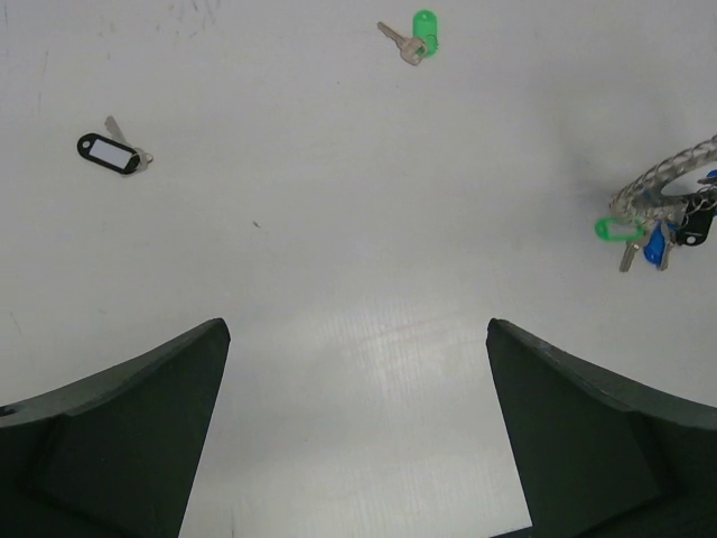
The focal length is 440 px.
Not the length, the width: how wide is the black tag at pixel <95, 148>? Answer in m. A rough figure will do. Approximately 0.02 m
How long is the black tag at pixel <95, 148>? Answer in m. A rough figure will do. Approximately 0.05 m
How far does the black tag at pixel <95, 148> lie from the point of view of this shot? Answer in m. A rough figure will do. Approximately 0.34 m
